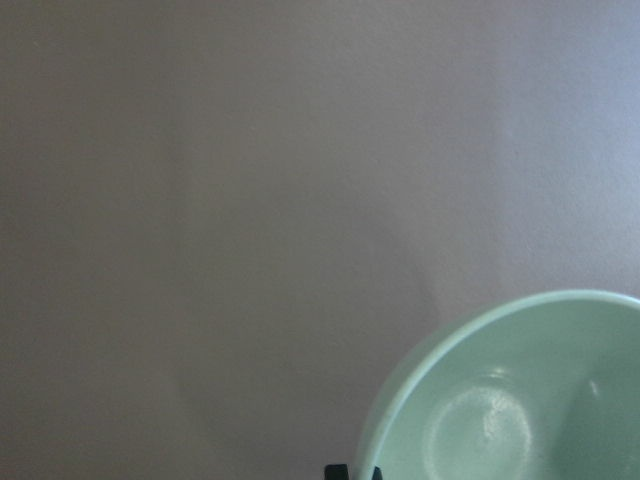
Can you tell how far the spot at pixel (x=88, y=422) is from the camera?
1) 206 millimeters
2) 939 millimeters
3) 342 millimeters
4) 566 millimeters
1
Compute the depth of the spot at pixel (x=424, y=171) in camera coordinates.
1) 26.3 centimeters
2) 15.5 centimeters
1
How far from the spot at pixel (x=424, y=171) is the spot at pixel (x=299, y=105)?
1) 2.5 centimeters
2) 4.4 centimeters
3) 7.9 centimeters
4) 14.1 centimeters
3
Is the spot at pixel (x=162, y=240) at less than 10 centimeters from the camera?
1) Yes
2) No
2
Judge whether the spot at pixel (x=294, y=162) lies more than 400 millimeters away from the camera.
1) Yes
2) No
2
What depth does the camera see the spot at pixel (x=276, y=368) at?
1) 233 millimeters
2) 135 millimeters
1
